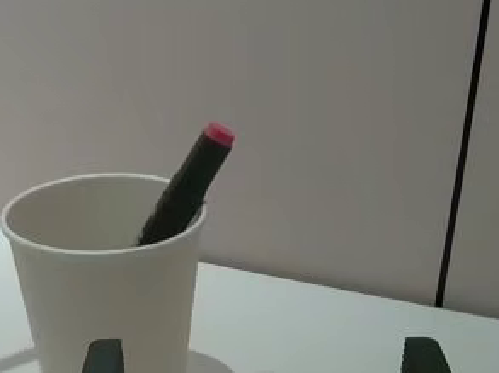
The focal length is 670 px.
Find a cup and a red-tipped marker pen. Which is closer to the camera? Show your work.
Cup: pixel (91, 285), depth: about 25.5 cm
Red-tipped marker pen: pixel (177, 206), depth: about 29.1 cm
Compare the depths: 25.5 < 29.1
Closer: cup
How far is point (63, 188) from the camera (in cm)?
31.9
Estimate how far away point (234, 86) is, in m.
0.434
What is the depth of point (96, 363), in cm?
16.2
